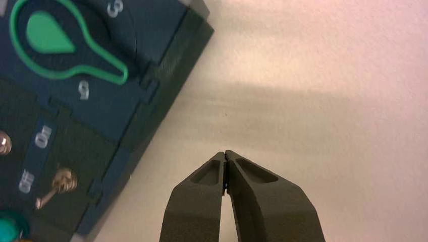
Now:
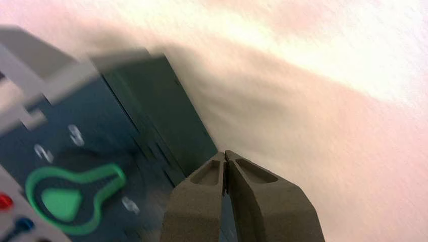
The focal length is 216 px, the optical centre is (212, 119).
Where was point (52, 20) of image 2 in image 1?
out of view
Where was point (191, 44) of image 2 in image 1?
out of view
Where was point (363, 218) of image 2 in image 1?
[266, 21]
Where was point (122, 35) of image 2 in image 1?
out of view
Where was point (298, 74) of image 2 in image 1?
out of view
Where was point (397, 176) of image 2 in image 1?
out of view
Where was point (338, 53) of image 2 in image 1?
out of view
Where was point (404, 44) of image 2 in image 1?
out of view
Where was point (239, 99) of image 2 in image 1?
out of view
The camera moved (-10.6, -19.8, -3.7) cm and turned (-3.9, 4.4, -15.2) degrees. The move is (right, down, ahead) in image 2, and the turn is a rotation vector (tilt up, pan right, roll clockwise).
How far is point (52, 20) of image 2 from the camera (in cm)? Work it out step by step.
In image 1: out of view, so can't triangulate
Estimated depth: about 19.4 cm
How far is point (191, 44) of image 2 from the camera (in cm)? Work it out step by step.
In image 1: out of view, so can't triangulate
Estimated depth: about 18.8 cm
